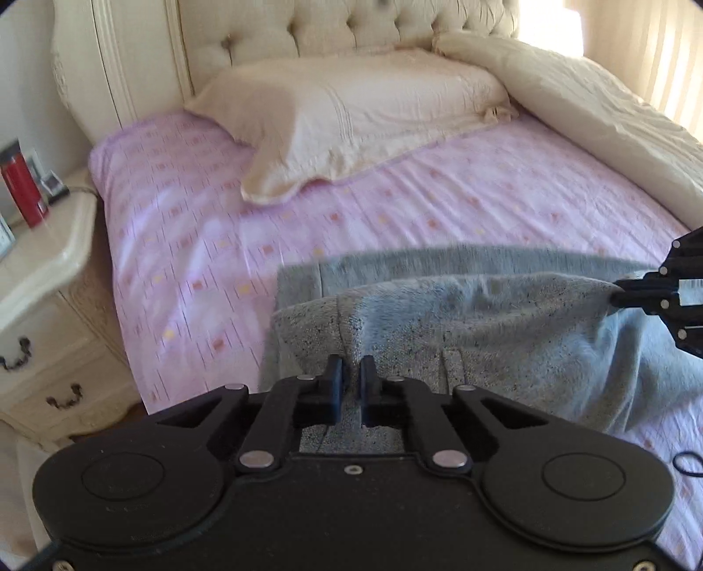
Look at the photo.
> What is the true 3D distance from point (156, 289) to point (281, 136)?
25.4 centimetres
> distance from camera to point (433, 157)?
47.8 centimetres
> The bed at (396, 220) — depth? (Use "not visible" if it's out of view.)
36.7 centimetres
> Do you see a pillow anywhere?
Yes
